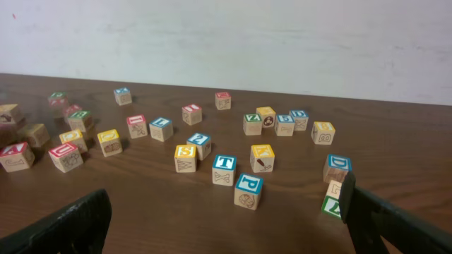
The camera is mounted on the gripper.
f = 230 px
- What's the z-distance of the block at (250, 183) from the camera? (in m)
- 0.284 meters.
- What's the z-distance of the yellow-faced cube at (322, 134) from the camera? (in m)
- 0.403 meters.
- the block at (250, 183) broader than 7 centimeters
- No.
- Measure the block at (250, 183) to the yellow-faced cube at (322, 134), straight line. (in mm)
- 193 millimeters.
